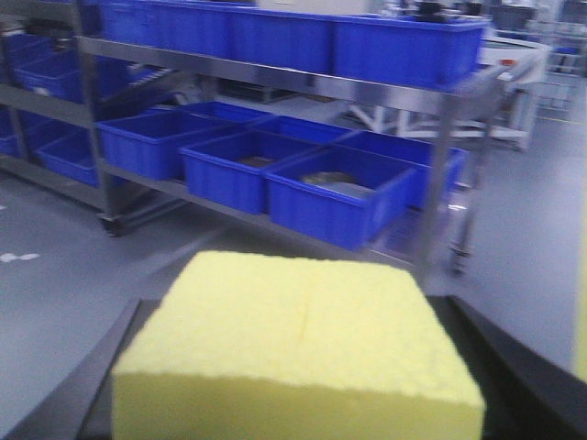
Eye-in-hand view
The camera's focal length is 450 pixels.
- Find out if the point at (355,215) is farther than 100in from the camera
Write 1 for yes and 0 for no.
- 0
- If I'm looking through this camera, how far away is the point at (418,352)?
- 8.2cm.
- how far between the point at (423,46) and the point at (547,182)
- 214.7cm.
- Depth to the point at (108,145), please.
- 183.3cm.
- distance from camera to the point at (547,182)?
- 290.2cm.
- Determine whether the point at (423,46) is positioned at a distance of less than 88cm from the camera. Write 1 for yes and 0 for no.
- 0
